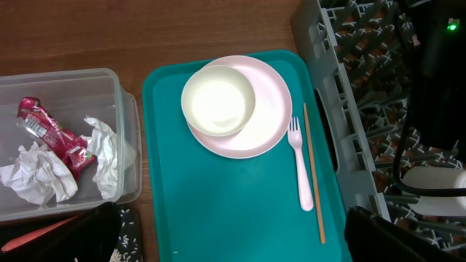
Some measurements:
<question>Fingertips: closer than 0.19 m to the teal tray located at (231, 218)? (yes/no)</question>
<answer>no</answer>
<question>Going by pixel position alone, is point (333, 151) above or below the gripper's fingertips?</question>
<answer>above</answer>
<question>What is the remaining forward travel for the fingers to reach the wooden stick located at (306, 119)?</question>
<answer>0.321 m</answer>
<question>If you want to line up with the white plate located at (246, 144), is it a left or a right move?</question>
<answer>right</answer>
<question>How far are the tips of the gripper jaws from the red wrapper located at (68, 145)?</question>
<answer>0.368 m</answer>
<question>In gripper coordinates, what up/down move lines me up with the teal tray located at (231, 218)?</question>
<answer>0.227 m down</answer>
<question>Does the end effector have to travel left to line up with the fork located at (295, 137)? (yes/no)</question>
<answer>no</answer>
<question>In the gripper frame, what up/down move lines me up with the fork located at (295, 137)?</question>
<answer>0.120 m down</answer>
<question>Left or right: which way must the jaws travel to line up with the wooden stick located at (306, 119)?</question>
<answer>right</answer>
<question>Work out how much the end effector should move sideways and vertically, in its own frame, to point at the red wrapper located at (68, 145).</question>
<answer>0.254 m left, then 0.107 m down</answer>
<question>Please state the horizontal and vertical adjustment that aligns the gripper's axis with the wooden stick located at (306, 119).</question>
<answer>0.131 m right, then 0.096 m down</answer>
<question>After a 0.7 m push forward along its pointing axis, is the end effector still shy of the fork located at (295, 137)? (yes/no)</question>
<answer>no</answer>
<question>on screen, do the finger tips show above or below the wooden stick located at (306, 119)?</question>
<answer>below</answer>
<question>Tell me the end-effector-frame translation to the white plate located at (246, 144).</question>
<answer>0.022 m right, then 0.128 m down, then 0.288 m forward</answer>
